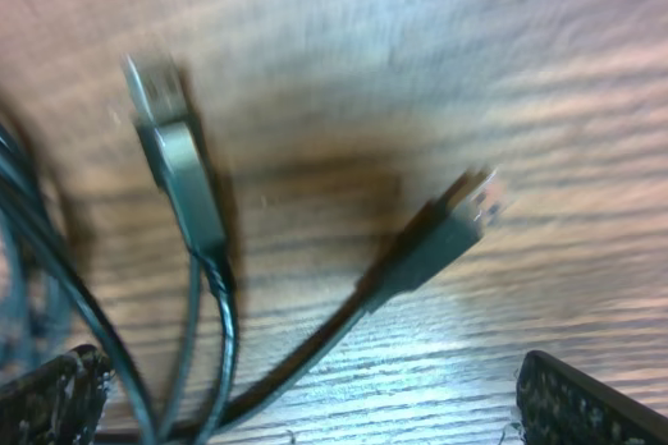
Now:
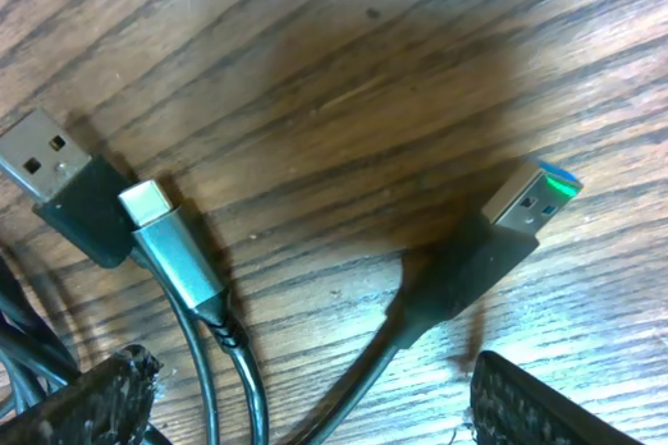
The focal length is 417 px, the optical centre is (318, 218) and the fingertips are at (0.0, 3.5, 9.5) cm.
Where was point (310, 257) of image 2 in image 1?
[305, 228]
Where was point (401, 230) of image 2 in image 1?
[379, 218]
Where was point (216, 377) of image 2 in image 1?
[200, 322]
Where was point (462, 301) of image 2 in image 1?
[422, 274]
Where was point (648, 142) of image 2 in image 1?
[554, 186]
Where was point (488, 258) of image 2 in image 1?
[445, 239]
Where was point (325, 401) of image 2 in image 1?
[284, 363]
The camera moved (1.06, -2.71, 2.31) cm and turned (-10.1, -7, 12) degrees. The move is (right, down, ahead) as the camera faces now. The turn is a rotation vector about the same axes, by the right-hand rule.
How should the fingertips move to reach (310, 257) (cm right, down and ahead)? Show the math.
Same point in image 1: (305, 228)
Lens distortion: small
Corrected for the turn = (305, 228) rotated by (10.1, 7, -12) degrees = (351, 151)
Disparity in y = 151 − 257 = -106 px
Pixels from centre = 151 − 218 = -67 px
Depth = (focal length × move down − pixels from centre × move ahead) ÷ disparity = (417 × (-2.71) − (-67) × 2.31) ÷ (-106) = (-1130.07 − (-154.77)) ÷ (-106) = -975.3 ÷ (-106) = 9.2 cm
Right of the camera = (x − centre x) × depth ÷ focal length = (310 − 318) × 9.2 ÷ 417 = -0.2 cm
Down from the camera = (y − centre y) × depth ÷ focal length = (257 − 218) × 9.2 ÷ 417 = 0.9 cm
From the fingertips = (right, down, depth) − fingertips = (-0.2, 0.9, 9.2) − (0.0, 3.5, 9.5) = (-0.2, -2.6, -0.3) cm
Would closing now pinch that exact spot? no
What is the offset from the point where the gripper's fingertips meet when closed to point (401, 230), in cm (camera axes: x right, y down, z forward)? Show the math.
Same point in image 1: (379, 218)
Lens distortion: small
Corrected for the turn = (379, 218) rotated by (10.1, 7, -12) degrees = (424, 124)
Disparity in y = 124 − 230 = -106 px
Pixels from centre = 124 − 218 = -94 px
Depth = (focal length × move down − pixels from centre × move ahead) ÷ disparity = (417 × (-2.71) − (-94) × 2.31) ÷ (-106) = (-1130.07 − (-217.14)) ÷ (-106) = -912.93 ÷ (-106) = 8.6 cm
Right of the camera = (x − centre x) × depth ÷ focal length = (401 − 318) × 8.6 ÷ 417 = 1.7 cm
Down from the camera = (y − centre y) × depth ÷ focal length = (230 − 218) × 8.6 ÷ 417 = 0.2 cm
From the fingertips = (right, down, depth) − fingertips = (1.7, 0.2, 8.6) − (0.0, 3.5, 9.5) = (1.7, -3.3, -0.9) cm
Would closing now pinch that exact spot? no
